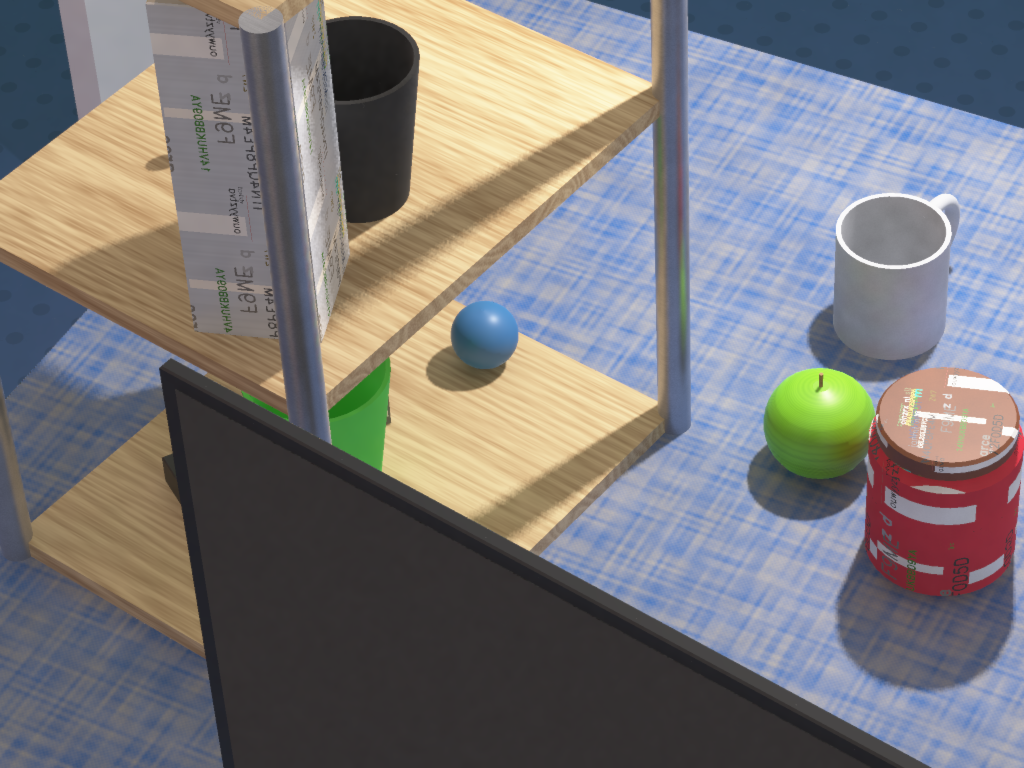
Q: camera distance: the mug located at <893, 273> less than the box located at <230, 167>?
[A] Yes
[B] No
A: [B]
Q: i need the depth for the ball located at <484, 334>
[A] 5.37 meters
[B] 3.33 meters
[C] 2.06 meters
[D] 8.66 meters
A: [C]
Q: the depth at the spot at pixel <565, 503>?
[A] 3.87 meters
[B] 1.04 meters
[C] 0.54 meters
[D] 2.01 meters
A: [D]
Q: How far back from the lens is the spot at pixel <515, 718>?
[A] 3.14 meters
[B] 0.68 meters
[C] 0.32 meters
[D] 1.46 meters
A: [D]
